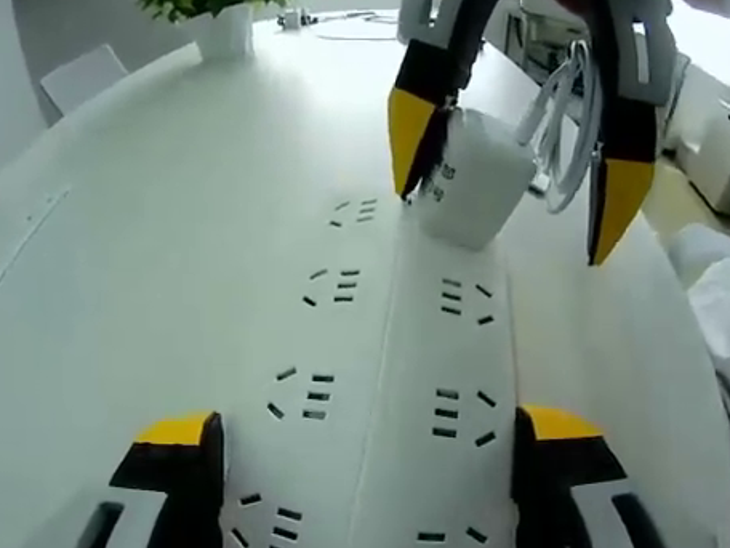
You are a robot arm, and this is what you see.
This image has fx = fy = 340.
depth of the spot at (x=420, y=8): 10.1 cm.
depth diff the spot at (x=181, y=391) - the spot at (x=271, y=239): -6.3 cm.
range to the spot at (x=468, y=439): 9.4 cm.
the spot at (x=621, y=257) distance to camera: 17.2 cm.
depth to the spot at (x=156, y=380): 13.6 cm.
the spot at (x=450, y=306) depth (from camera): 12.5 cm.
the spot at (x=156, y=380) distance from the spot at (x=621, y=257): 27.6 cm.
